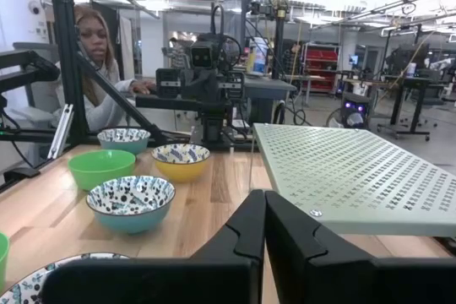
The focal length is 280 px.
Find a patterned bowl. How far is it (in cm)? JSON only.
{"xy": [124, 143], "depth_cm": 61.4}
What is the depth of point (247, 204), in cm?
9.0
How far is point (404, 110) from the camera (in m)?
4.514
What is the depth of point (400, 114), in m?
4.509
